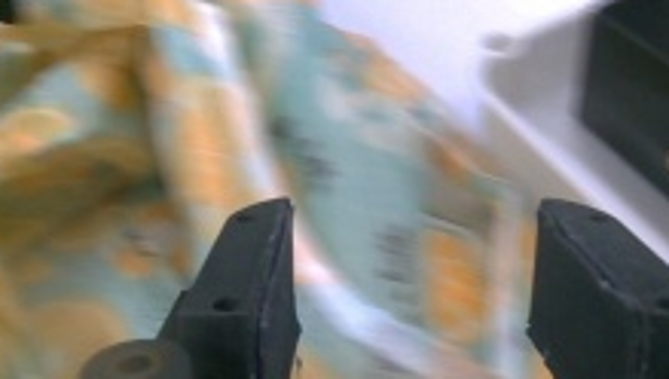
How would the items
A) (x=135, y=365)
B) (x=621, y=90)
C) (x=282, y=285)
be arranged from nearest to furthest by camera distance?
(x=135, y=365), (x=282, y=285), (x=621, y=90)

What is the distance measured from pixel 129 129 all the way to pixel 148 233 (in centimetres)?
4.1

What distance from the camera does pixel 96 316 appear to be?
24.0 cm

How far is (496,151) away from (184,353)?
18.9 centimetres

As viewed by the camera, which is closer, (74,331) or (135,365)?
(135,365)

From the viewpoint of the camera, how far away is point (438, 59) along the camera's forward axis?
1.029ft

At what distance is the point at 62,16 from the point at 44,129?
42 millimetres

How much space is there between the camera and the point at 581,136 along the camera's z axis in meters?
0.264

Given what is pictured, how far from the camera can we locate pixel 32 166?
0.806 ft

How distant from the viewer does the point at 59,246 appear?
0.267 metres

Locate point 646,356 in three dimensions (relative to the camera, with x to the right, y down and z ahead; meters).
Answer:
(0.033, 0.018, 0.069)

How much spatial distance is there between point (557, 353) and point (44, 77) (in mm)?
222

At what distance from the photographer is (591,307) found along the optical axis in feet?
0.260

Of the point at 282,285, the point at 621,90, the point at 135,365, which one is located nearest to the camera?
the point at 135,365

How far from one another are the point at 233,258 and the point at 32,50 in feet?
0.669

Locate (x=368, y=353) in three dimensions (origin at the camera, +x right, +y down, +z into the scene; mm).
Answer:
(7, 32, 127)

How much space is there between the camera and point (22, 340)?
22.5 centimetres

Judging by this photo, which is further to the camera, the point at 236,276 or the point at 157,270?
the point at 157,270

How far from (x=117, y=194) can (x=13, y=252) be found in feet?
0.146

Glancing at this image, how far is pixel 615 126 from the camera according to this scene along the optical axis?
0.802 ft

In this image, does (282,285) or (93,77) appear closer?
(282,285)

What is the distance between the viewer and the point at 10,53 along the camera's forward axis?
0.251 meters

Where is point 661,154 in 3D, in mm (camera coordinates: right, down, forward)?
(113, -12, 226)
